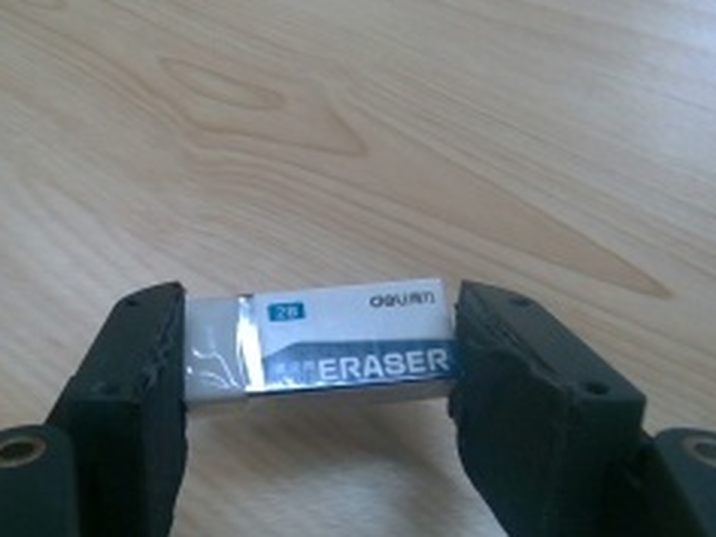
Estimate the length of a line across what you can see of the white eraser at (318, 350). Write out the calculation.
Real span: about 1.4 cm
Edges: (314, 291), (321, 390)
Span in the image = sqrt((321 - 314)^2 + (390 - 291)^2) = 99 px
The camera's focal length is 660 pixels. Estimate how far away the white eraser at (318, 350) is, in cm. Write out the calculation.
Distance from the camera = focal length * real span / span in the image = 660 * 1.4 / 99 = 9.3 cm
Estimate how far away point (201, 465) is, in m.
0.124
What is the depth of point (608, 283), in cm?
13.8
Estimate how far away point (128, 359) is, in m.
0.077
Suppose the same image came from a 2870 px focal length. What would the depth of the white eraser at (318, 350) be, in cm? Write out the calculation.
Distance from the camera = focal length * real span / span in the image = 2870 * 1.4 / 99 = 40.6 cm
